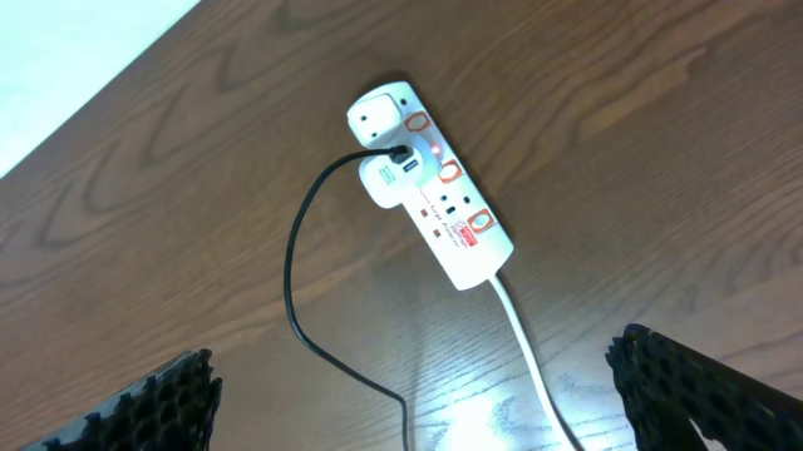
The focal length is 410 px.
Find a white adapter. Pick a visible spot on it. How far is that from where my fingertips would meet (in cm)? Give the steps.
Where the fingertips would meet: pixel (396, 372), depth ≈ 9.5 cm
White adapter: pixel (424, 182), depth ≈ 35.5 cm
Forward = object depth - fingertip depth = 35.5 - 9.5 = 26.0 cm
Right of the fingertips ≈ 2.4 cm
Down from the fingertips ≈ -7.1 cm
Straight-line distance = sqrt(forward^2 + right^2 + down^2) = sqrt(26.0^2 + 2.4^2 + (-7.1)^2) = 27.1 cm
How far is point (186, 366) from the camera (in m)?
0.085
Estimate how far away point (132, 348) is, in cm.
50.1
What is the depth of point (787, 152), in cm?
33.3
